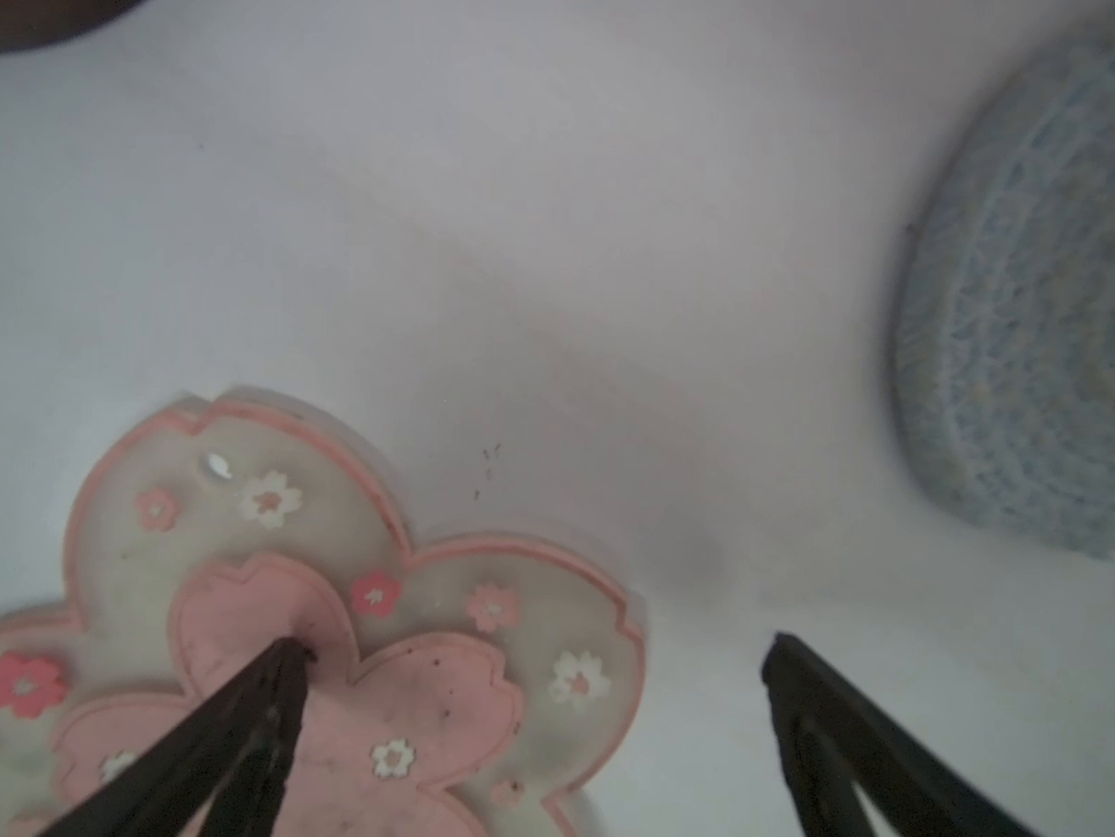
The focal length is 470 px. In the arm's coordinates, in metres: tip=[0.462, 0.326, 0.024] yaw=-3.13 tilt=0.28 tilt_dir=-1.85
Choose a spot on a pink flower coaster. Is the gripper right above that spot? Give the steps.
Pink flower coaster: pixel (235, 533)
Going straight down, the gripper lands at: (524, 633)
Offset right in the image ≈ -0.057 m
Offset up in the image ≈ 0.025 m
Image right, in the arm's axes = (cos(yaw), sin(yaw)) = (cos(-3.13), sin(-3.13)) = (-1.000, -0.012)
Image up, in the arm's axes = (-sin(yaw), cos(yaw)) = (0.012, -1.000)
Move = offset right × image right + offset up × image up = -0.057 × (-1.000, -0.012) + 0.025 × (0.012, -1.000) = (0.057, -0.024) m
Goal = tip + move = (0.462, 0.326) + (0.057, -0.024) = (0.519, 0.302) m
Distance to move = √(0.057² + (-0.024)²) = 0.062 m
Lined up (within 0.02 m)? 0.062 ≥ 0.02, so no
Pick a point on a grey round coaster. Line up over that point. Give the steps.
Grey round coaster: pixel (1058, 358)
Going straight down, the gripper lands at: (524, 633)
Offset right in the image ≈ 0.109 m
Offset up in the image ≈ 0.056 m
Image right, in the arm's axes = (cos(yaw), sin(yaw)) = (cos(-3.13), sin(-3.13)) = (-1.000, -0.012)
Image up, in the arm's axes = (-sin(yaw), cos(yaw)) = (0.012, -1.000)
Move = offset right × image right + offset up × image up = 0.109 × (-1.000, -0.012) + 0.056 × (0.012, -1.000) = (-0.108, -0.057) m
Goal = tip + move = (0.462, 0.326) + (-0.108, -0.057) = (0.354, 0.269) m
Distance to move = √((-0.108)² + (-0.057)²) = 0.122 m
Lined up before the move (within 0.02 m)? 0.122 ≥ 0.02, so no
